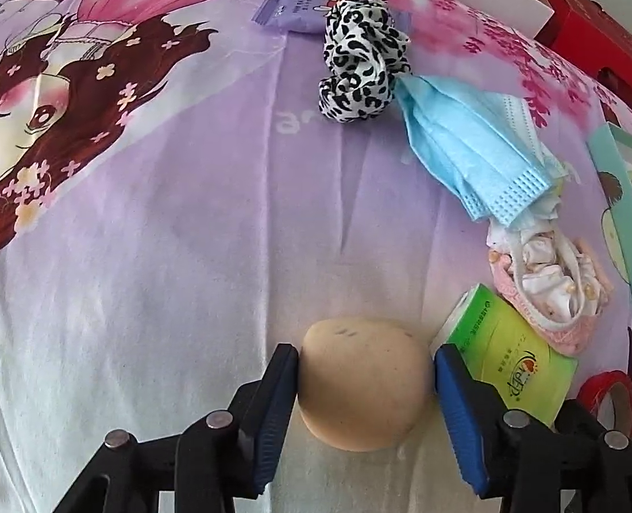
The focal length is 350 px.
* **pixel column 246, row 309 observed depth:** 5.1 inches.
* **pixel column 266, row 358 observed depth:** 4.9 inches.
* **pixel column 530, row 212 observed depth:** 4.5 inches.
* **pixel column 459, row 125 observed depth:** 5.1 inches.
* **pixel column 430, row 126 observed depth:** 5.5 inches.
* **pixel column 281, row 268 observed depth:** 5.5 inches.
